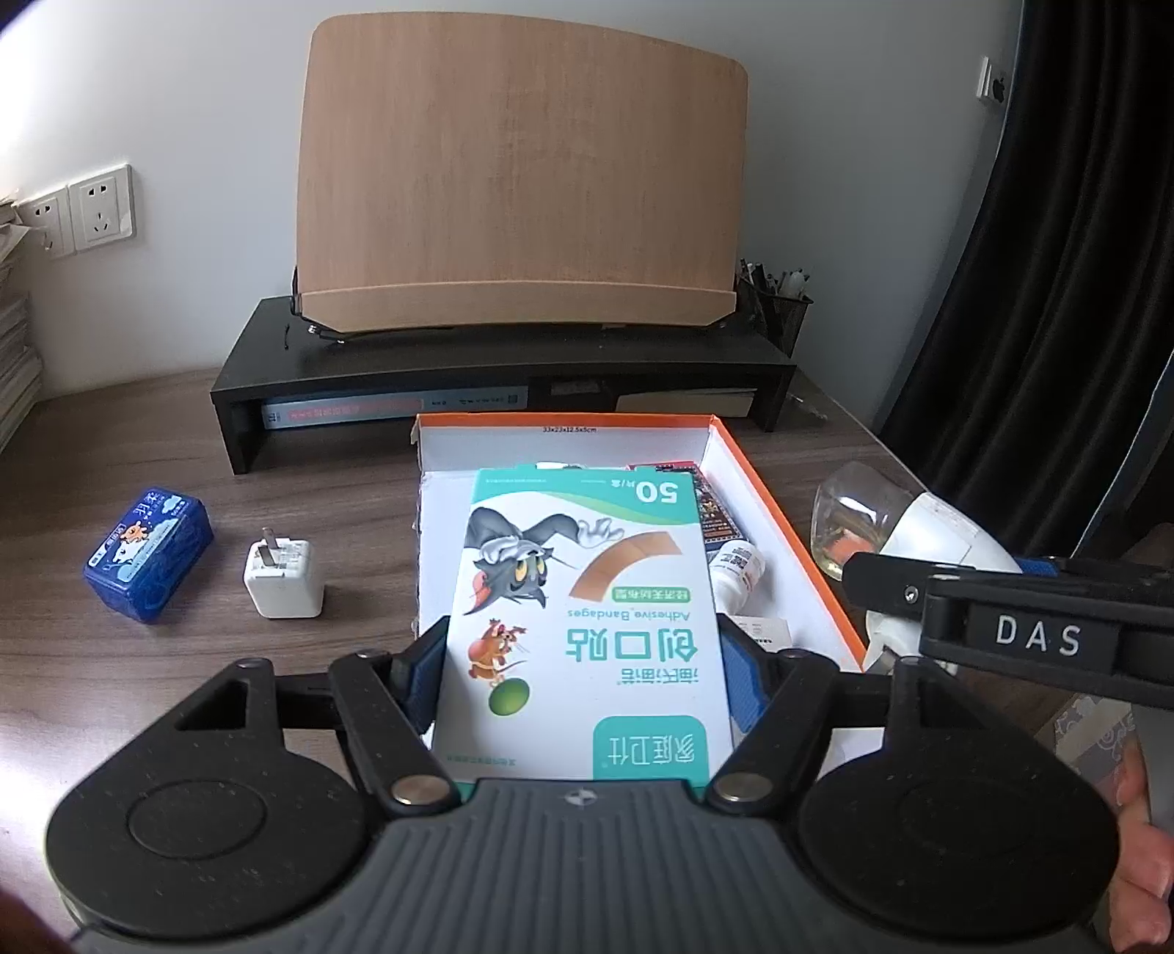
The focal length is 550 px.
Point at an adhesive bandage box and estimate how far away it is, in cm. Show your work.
Pixel: (595, 610)
Opposite edges: (451, 620), (717, 627)
Size in the image = sqrt((717 - 451)**2 + (627 - 620)**2) = 266 px
Actual size ~ 6.5 cm
Distance = focal length * actual size / size in the image = 550 * 6.5 / 266 = 13.4 cm
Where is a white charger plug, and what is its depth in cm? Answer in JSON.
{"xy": [283, 577], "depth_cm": 25.9}
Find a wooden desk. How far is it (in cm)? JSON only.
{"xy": [135, 673], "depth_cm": 22.8}
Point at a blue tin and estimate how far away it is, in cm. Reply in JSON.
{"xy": [147, 555], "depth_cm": 25.5}
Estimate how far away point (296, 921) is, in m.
0.036
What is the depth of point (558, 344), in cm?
42.4
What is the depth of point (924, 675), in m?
0.082
